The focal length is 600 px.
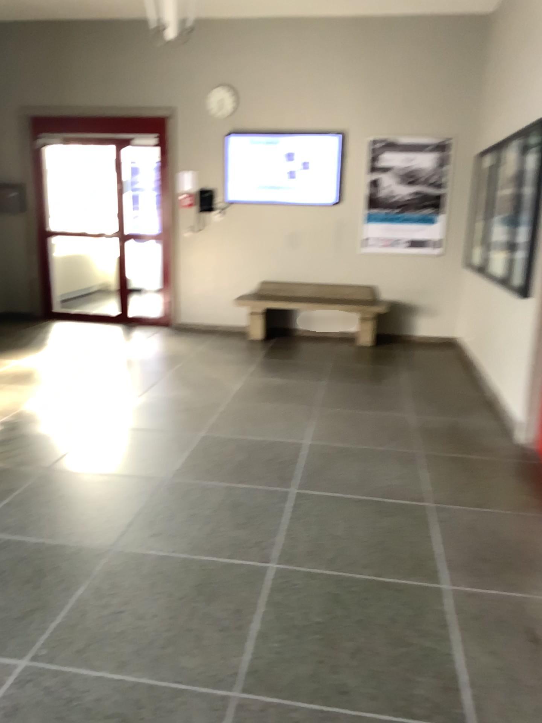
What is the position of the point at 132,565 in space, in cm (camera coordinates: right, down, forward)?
(-56, 83, 240)

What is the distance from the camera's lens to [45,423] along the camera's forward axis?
394 cm

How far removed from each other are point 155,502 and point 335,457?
1110 millimetres

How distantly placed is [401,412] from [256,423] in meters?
1.08

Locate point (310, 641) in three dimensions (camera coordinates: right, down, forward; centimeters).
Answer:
(13, 95, 201)

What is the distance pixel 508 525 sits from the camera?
2773 millimetres

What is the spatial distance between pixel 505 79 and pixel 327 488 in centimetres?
381

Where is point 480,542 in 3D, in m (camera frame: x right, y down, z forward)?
(0.91, 0.80, 2.63)

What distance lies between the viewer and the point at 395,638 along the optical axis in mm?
2039

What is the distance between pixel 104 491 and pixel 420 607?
164cm

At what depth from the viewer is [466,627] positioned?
2.10 meters

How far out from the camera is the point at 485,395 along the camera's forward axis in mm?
4727

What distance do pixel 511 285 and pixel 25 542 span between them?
356 cm

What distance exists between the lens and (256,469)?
3305mm

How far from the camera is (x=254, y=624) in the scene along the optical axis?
2082mm

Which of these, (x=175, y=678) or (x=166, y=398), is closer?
(x=175, y=678)

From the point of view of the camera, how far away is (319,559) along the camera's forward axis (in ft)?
8.11

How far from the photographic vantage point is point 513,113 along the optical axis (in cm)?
455

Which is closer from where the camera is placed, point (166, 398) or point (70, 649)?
point (70, 649)

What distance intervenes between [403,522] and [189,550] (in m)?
1.00
